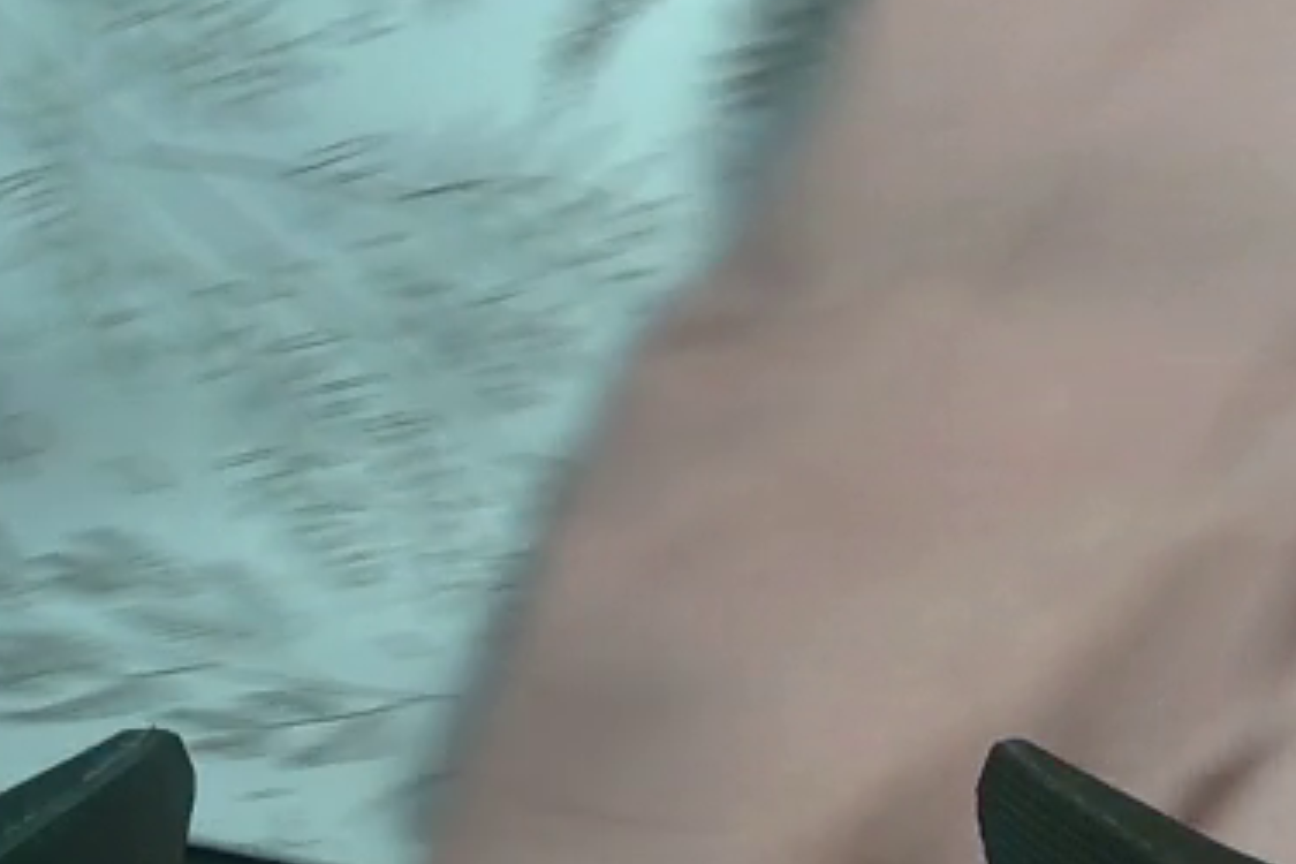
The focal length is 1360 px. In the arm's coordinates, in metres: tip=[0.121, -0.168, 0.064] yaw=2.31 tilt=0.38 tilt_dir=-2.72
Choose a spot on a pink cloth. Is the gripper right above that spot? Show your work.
Pink cloth: pixel (1190, 395)
Where the gripper would land: (528, 531)
Gap right in the image ≈ 0.098 m
Gap up in the image ≈ 0.017 m
Image right, in the arm's axes = (cos(yaw), sin(yaw)) = (cos(2.31), sin(2.31)) = (-0.674, 0.739)
Image up, in the arm's axes = (-sin(yaw), cos(yaw)) = (-0.739, -0.674)
Move = gap right × image right + gap up × image up = 0.098 × (-0.674, 0.739) + 0.017 × (-0.739, -0.674) = (-0.079, 0.061) m
Target = tip + move = (0.121, -0.168) + (-0.079, 0.061) = (0.042, -0.107) m
Distance to move = √((-0.079)² + 0.061²) = 0.100 m
Lined up (within 0.02 m)? 0.100 ≥ 0.02, so no
